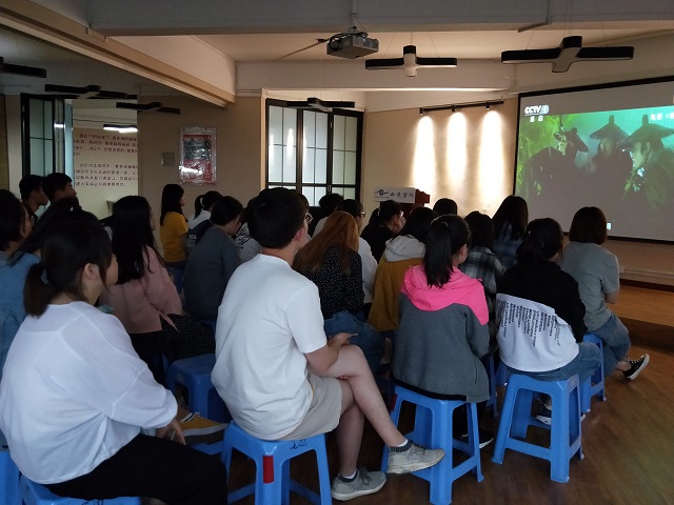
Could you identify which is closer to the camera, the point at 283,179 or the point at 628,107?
the point at 628,107

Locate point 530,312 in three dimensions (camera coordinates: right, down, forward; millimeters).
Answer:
(860, 269, 2482)

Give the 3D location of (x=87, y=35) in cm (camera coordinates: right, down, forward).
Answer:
(-193, -168, 432)

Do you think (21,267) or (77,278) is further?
(21,267)

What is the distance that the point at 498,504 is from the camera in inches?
92.0

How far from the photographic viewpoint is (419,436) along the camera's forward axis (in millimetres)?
2566

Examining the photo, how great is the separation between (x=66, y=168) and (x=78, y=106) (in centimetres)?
155

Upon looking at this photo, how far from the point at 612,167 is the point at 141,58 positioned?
5.02 meters

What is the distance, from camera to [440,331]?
89.6 inches

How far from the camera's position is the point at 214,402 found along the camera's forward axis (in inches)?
104

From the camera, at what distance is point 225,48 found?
703cm

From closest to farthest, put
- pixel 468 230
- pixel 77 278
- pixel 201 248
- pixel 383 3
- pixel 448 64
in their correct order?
1. pixel 77 278
2. pixel 468 230
3. pixel 201 248
4. pixel 383 3
5. pixel 448 64

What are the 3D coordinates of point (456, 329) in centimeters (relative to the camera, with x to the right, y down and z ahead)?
(49, 32, 227)

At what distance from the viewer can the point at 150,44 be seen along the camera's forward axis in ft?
17.5

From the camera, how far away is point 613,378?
3916mm

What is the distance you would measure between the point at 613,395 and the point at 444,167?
16.0 ft

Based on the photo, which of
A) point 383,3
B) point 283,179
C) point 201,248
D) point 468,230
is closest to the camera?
point 468,230

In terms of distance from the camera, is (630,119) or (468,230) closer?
(468,230)

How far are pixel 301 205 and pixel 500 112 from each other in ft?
19.6

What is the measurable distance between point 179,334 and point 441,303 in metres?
1.31

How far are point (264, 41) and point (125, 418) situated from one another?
18.9ft

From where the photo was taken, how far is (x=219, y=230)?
10.7 ft

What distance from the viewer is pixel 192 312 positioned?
3367 millimetres
